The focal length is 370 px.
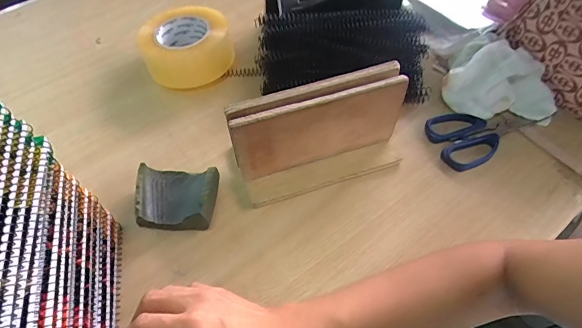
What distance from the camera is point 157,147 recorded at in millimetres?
494

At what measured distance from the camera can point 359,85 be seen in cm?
40.3

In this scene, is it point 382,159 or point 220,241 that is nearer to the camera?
point 220,241

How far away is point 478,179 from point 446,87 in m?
0.128

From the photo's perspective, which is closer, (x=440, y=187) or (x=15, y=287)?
(x=15, y=287)

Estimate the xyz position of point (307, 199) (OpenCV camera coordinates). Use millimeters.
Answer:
(19, 41, 436)

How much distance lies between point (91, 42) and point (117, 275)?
425 millimetres

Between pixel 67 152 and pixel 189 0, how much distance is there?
373 mm

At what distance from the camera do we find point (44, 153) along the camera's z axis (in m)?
0.305

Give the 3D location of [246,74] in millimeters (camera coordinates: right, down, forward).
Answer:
(-66, -133, 556)

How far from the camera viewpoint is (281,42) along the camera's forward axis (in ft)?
1.687

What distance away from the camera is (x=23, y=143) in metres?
0.283

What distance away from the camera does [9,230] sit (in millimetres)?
244

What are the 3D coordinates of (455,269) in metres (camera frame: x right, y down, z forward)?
(0.143, 0.091, 0.324)

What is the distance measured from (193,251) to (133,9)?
19.57 inches

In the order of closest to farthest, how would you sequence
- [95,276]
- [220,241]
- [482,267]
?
[482,267] < [95,276] < [220,241]

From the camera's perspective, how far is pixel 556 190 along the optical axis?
17.91 inches

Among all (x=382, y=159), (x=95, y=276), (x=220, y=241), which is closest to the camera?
(x=95, y=276)

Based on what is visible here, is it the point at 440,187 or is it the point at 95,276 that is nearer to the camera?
the point at 95,276

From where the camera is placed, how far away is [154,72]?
54.3 cm

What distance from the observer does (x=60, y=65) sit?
592 mm

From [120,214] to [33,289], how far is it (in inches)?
7.13

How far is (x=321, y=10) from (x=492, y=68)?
0.238 metres
